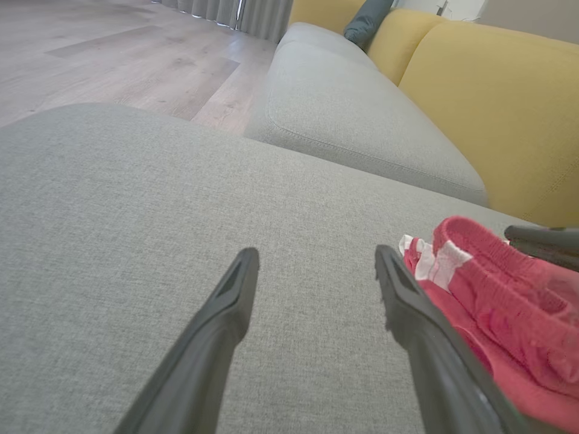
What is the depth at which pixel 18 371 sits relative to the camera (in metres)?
0.135

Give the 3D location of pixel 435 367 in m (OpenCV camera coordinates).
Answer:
(0.032, 0.033, 0.060)

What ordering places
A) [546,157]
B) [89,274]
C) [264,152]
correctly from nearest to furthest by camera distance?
[89,274], [264,152], [546,157]

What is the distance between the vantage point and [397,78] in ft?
4.989

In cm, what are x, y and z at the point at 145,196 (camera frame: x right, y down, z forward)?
(-11.4, -1.6, 24.5)

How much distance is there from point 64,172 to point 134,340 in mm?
169

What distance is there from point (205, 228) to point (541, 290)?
0.810 ft

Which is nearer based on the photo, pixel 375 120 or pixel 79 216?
pixel 79 216

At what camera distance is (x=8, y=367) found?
13.5 cm

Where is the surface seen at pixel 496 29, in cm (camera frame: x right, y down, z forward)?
(68.1, -62.1, 91.2)

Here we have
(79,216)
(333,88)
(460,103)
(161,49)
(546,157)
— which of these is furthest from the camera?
(161,49)

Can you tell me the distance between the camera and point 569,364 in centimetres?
15.1

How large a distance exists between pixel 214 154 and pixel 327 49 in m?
1.351

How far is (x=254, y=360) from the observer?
161 mm

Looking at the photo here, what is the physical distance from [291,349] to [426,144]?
62.5 centimetres

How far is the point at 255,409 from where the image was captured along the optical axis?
5.65 inches

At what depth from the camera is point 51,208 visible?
0.214m

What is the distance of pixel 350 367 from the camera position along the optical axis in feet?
0.556

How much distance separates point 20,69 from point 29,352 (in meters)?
1.514

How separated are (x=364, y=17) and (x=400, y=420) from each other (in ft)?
8.212

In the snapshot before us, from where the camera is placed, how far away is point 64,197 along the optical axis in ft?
0.739

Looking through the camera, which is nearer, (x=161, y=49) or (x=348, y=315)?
(x=348, y=315)

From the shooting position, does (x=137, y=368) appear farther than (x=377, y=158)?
No
